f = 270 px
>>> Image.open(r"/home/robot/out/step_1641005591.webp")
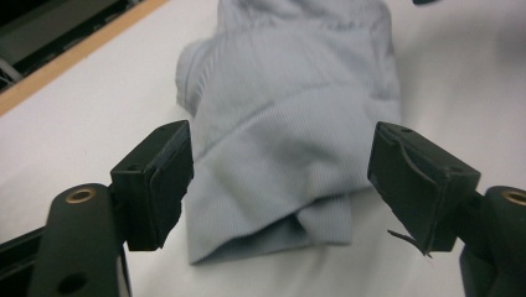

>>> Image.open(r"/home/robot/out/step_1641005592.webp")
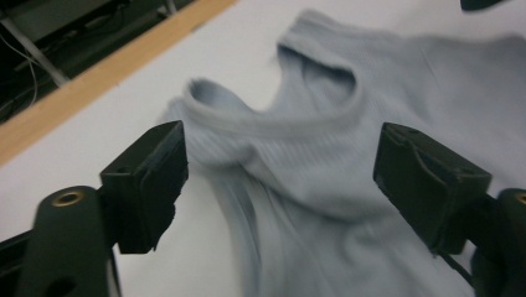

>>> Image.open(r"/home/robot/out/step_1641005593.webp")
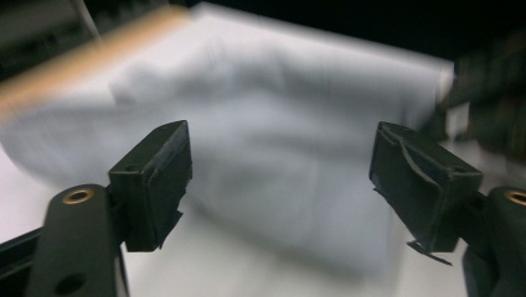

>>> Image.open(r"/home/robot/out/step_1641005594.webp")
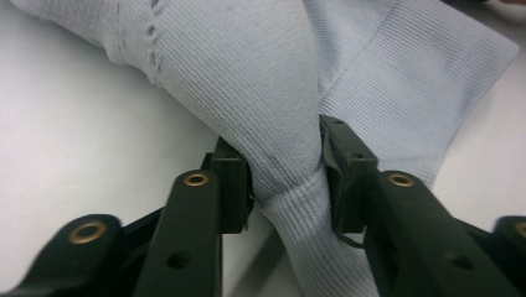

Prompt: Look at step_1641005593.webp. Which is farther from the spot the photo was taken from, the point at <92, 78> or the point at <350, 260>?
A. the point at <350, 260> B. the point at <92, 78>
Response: B. the point at <92, 78>

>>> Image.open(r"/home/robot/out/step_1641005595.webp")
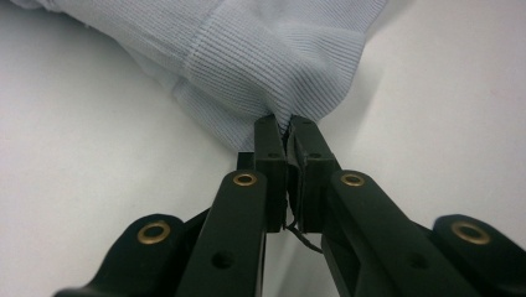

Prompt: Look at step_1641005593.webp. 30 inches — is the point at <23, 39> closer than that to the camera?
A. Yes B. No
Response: B. No

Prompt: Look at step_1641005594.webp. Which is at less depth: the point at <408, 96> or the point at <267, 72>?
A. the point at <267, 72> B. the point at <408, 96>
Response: A. the point at <267, 72>

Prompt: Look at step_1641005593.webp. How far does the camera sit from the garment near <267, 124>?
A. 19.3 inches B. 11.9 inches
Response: B. 11.9 inches

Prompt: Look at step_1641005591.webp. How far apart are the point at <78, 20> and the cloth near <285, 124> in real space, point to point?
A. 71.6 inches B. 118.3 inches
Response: A. 71.6 inches

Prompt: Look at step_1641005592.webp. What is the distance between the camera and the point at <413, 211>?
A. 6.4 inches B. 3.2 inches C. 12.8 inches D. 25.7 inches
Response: B. 3.2 inches

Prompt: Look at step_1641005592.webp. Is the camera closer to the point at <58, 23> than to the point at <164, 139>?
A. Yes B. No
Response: B. No

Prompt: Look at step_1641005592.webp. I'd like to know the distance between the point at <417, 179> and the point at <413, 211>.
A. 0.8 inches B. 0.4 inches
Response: B. 0.4 inches

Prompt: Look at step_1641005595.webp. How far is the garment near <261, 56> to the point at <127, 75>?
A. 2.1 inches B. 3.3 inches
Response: B. 3.3 inches

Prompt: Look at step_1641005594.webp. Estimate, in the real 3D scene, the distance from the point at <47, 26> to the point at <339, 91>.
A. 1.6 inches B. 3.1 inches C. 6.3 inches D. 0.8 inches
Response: C. 6.3 inches

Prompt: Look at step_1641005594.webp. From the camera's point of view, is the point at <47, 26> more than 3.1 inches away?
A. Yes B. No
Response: A. Yes

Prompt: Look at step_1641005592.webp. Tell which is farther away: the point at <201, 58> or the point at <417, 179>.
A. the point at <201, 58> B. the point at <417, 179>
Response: A. the point at <201, 58>

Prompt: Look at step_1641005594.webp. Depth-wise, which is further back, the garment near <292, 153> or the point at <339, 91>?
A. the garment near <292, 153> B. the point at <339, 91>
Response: B. the point at <339, 91>

